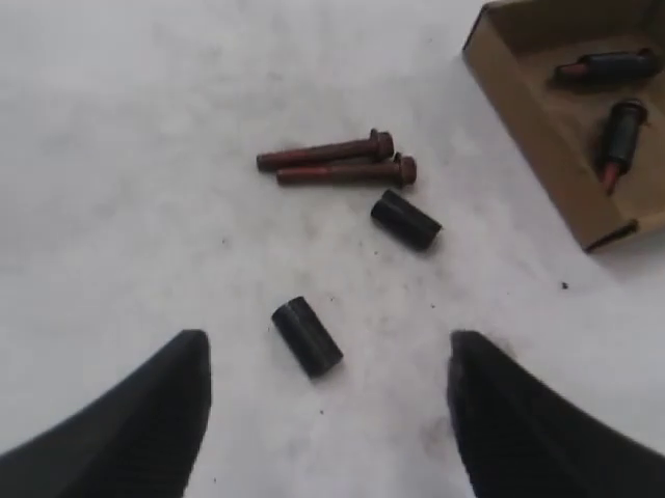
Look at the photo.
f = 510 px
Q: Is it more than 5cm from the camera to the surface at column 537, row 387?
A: yes
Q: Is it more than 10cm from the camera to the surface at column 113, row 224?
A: yes
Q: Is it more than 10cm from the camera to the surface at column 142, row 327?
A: yes
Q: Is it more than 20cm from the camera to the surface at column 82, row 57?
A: yes
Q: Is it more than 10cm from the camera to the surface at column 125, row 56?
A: yes
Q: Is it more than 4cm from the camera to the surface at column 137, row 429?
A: yes
